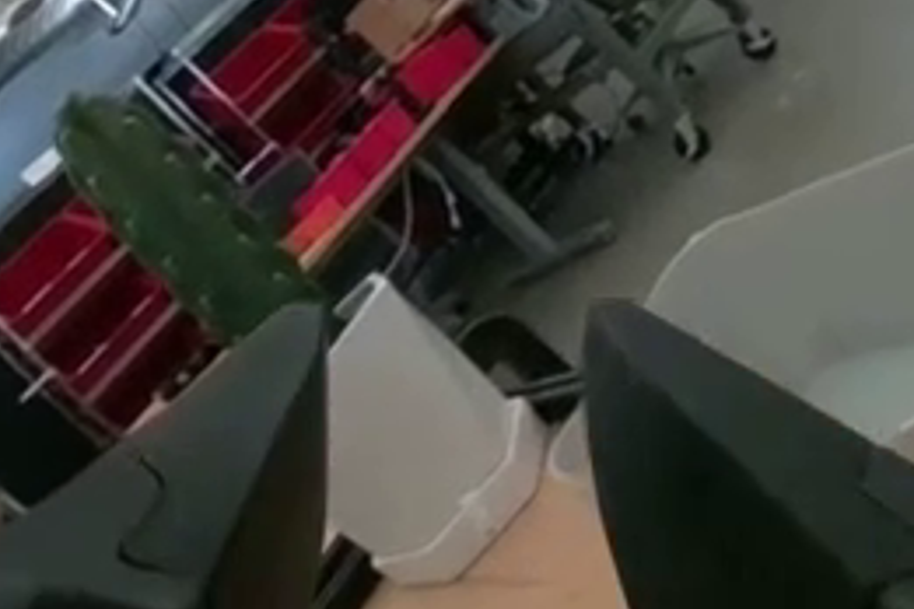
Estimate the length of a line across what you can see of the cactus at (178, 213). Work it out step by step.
Real size ~ 6.6 cm
Opposite edges: (135, 255), (219, 175)
Apparent size = sqrt((219 - 135)**2 + (255 - 175)**2) = 116 px
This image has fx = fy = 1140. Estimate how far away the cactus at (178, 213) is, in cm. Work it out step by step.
Distance from the camera = focal length * real size / apparent size = 1140 * 6.6 / 116 = 64.9 cm
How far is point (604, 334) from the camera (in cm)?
9.9
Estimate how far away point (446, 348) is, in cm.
64.8
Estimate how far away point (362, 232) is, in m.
4.134
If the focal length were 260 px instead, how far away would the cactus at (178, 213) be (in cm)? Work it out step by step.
Distance from the camera = focal length * real size / apparent size = 260 * 6.6 / 116 = 14.8 cm
